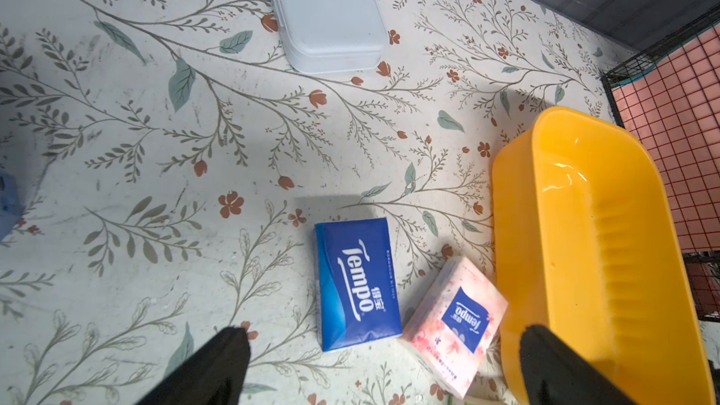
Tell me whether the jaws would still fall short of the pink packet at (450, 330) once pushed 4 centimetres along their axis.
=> Yes.
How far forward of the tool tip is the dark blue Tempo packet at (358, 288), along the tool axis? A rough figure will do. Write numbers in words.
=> Seven centimetres.
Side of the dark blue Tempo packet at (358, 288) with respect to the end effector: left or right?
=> Left.
